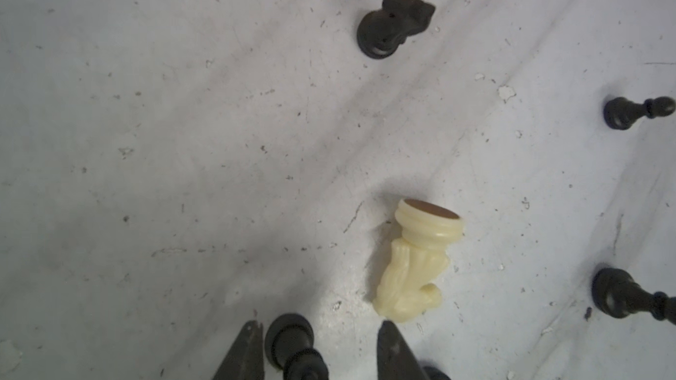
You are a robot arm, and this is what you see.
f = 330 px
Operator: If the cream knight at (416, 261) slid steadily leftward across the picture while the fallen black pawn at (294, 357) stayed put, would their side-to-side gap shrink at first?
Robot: yes
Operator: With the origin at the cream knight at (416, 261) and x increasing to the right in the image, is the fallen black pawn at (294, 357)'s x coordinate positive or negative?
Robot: negative
